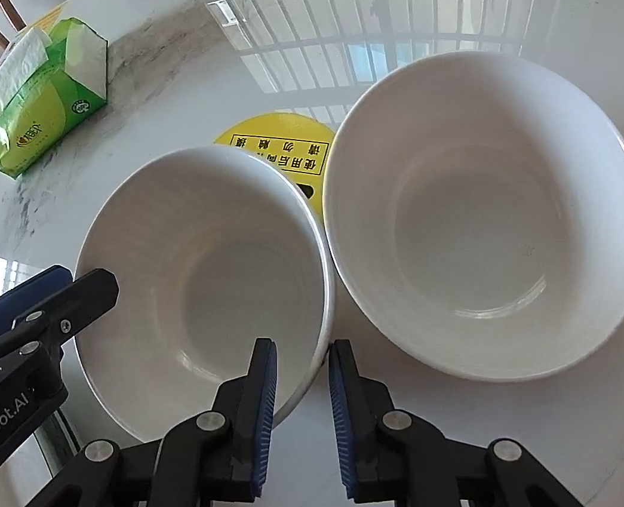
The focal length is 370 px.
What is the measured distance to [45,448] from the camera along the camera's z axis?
15.1cm

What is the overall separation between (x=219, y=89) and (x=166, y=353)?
0.551 feet

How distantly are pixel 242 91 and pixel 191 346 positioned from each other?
0.157 m

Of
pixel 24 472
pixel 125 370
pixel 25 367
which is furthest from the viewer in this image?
pixel 24 472

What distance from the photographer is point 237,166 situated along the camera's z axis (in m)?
0.134

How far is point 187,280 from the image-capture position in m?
0.177

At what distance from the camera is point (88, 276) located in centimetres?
13.6

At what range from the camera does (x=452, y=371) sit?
0.093 metres

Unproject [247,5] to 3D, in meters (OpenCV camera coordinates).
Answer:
(-0.049, -0.196, 0.239)

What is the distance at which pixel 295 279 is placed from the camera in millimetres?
164

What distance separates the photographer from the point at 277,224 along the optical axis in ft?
0.507

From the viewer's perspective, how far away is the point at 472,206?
0.150 m

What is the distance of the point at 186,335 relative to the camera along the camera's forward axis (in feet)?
0.573

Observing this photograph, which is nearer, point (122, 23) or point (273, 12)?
point (273, 12)

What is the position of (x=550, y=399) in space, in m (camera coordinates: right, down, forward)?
(0.111, 0.067, 0.134)

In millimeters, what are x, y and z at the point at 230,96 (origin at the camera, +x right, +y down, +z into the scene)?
(-52, -101, 218)

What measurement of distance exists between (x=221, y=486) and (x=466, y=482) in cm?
5.3

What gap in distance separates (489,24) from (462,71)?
11.8 centimetres

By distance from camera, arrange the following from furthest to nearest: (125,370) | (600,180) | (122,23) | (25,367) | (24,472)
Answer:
(122,23), (24,472), (125,370), (600,180), (25,367)

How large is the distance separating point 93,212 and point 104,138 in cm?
6.2

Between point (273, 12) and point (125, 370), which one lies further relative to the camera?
point (273, 12)

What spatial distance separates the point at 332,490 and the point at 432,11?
286 millimetres
